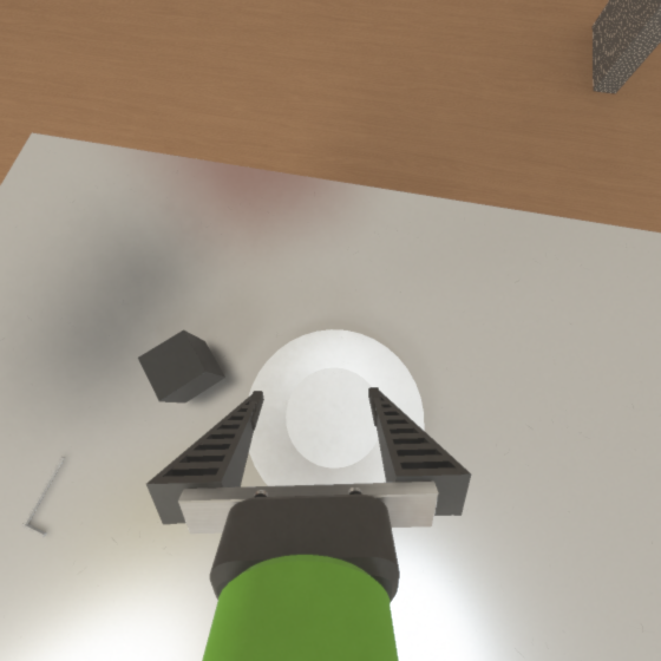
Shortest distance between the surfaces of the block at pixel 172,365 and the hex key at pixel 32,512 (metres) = 0.11
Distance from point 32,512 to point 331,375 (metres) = 0.27
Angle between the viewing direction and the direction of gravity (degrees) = 15
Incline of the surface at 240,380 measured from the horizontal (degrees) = 0
